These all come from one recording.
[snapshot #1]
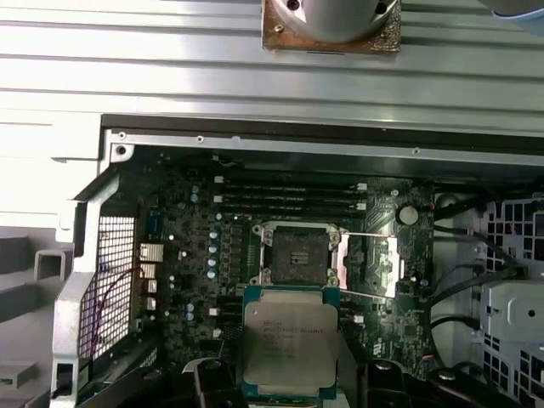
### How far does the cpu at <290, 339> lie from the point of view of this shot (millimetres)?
approximately 152 millimeters

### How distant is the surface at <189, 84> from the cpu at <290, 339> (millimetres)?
approximately 327 millimeters

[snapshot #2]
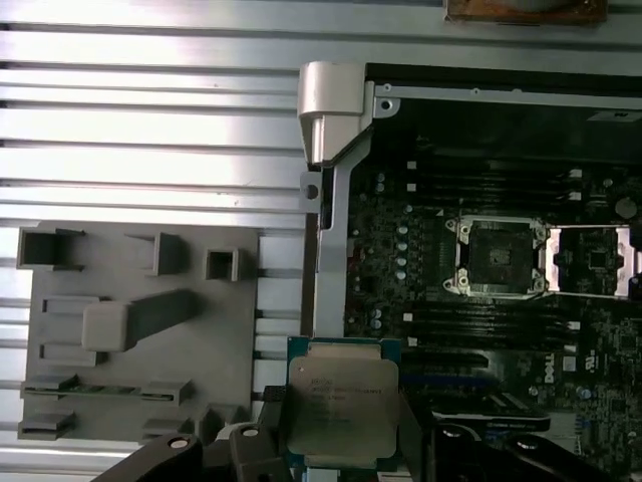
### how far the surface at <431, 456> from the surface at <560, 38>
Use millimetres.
approximately 449 millimeters

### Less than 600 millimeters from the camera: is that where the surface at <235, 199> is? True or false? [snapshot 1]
true

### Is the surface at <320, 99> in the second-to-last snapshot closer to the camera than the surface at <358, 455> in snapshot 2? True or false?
false

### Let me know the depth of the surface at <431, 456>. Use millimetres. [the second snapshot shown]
approximately 103 millimeters

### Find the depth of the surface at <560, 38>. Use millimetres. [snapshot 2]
approximately 397 millimeters

